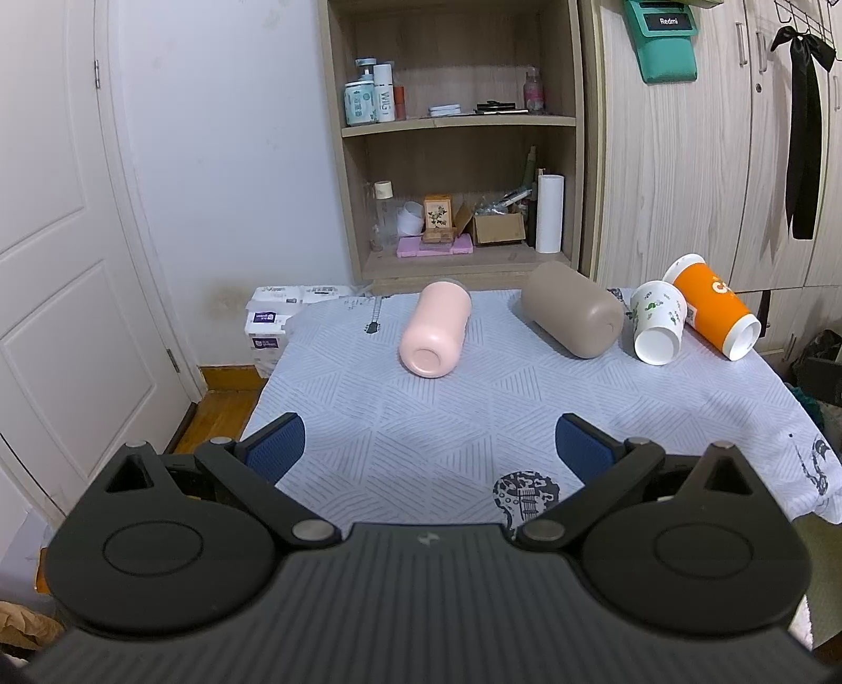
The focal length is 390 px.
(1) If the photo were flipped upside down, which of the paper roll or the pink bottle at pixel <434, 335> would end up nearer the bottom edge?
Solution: the paper roll
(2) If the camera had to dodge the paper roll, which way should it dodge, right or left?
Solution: left
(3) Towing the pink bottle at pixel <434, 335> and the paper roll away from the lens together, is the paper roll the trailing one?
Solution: no
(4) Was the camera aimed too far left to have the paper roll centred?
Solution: yes
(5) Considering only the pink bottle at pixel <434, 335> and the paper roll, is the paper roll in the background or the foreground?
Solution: the background
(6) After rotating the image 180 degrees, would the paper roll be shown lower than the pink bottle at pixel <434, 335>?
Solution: yes
